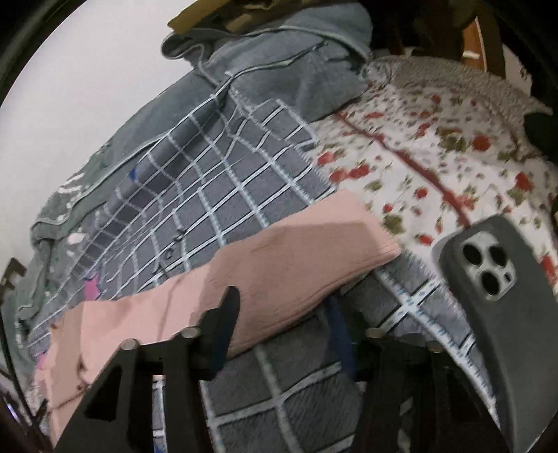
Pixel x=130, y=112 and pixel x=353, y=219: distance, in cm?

~76.0 centimetres

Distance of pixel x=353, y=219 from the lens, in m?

~0.126 metres

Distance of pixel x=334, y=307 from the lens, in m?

~0.093 metres

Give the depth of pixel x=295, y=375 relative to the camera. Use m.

~0.090 metres

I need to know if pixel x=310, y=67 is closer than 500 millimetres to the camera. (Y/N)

Y

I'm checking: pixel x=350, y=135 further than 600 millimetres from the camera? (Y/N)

N

